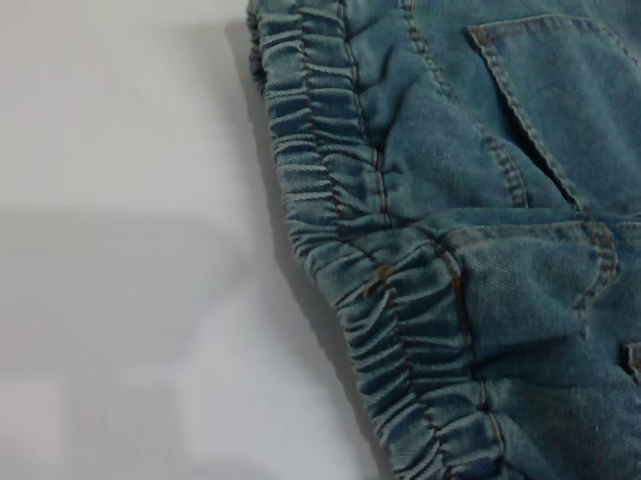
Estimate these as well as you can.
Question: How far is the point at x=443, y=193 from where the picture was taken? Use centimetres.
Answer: 24.8 cm

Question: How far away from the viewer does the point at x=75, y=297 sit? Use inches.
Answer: 7.7 in

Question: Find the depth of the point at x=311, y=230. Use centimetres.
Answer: 22.0 cm

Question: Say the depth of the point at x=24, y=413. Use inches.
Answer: 7.0 in

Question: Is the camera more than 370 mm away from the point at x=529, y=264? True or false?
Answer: false

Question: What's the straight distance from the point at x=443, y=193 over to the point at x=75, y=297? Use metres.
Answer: 0.143 m

